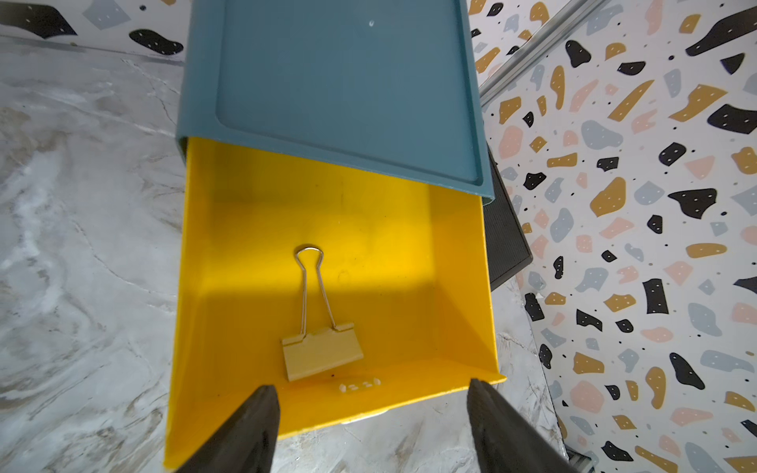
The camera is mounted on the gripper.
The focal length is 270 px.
Input: fingertips to the yellow drawer at (409, 246) under 0.3 m? (yes/no)
Output: Yes
